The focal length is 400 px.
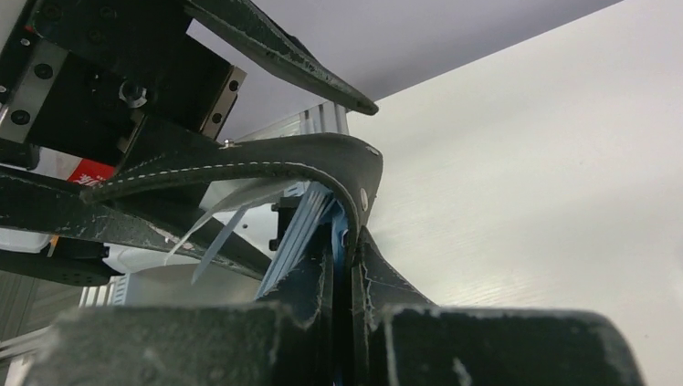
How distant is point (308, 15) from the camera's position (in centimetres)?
57.5

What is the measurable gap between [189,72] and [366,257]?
0.142 metres

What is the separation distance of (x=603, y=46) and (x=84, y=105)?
0.620 m

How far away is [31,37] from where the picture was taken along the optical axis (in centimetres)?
14.8

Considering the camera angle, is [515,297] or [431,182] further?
[431,182]

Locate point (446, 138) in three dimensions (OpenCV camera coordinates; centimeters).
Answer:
(15.5, -8.1, 57.8)

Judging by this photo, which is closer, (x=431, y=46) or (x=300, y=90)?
(x=431, y=46)

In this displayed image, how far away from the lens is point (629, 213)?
0.431 metres

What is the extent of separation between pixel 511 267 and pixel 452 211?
104mm

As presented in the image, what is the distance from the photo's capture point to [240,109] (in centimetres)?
71.8

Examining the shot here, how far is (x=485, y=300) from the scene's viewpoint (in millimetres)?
455

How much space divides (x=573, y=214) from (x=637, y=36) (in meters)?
0.278

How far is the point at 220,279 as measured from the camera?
0.640 metres

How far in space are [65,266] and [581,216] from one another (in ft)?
1.909

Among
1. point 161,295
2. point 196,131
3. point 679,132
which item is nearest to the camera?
point 196,131

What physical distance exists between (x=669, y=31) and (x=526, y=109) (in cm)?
20.0

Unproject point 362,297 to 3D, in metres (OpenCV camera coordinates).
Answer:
(0.005, 0.022, 0.082)

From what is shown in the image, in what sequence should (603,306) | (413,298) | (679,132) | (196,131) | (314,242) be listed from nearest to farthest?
1. (413,298)
2. (314,242)
3. (196,131)
4. (603,306)
5. (679,132)

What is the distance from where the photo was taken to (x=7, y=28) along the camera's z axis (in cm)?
14.5

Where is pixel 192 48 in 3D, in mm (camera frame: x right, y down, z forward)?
(-72, -70, 191)

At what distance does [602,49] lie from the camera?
0.532 meters

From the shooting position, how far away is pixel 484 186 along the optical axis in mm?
519

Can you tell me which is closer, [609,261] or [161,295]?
[609,261]
